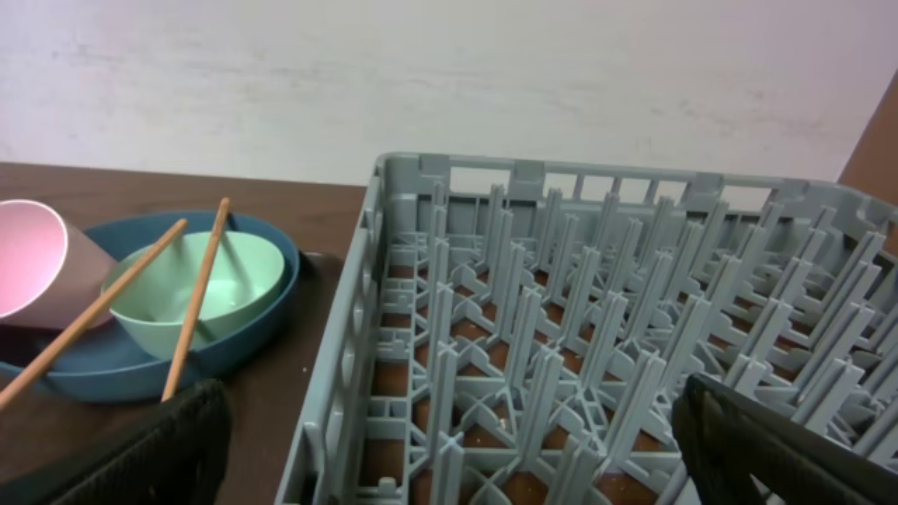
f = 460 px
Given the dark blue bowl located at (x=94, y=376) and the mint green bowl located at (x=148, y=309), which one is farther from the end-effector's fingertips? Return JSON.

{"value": "mint green bowl"}

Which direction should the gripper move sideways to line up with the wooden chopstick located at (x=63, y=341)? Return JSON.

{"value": "left"}

